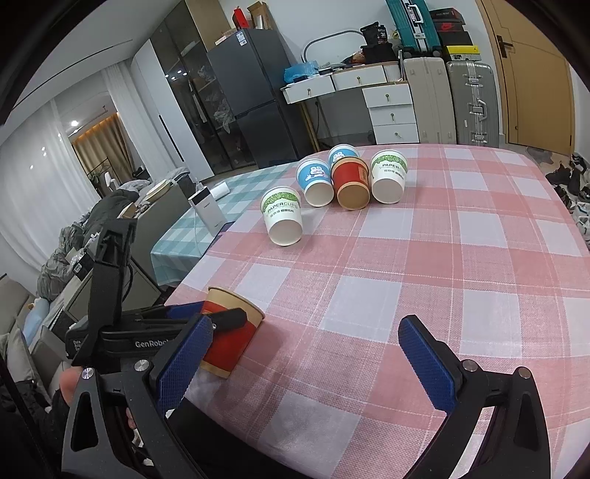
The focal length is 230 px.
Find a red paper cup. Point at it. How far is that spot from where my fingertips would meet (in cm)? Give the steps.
Where the fingertips would meet: pixel (306, 316), depth ≈ 12.9 cm
Red paper cup: pixel (349, 172), depth ≈ 36.4 cm
Ahead = object depth - fingertip depth = 36.4 - 12.9 = 23.5 cm
Right of the fingertips ≈ 7.5 cm
Down from the fingertips ≈ -17.7 cm
Straight-line distance = √(ahead² + right² + down²) = √(23.5² + 7.5² + (-17.7)²) = 30.4 cm
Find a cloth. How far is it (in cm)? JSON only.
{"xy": [480, 251], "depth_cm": 22.8}
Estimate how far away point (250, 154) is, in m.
2.332
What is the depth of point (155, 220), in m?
0.962
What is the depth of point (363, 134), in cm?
191.7
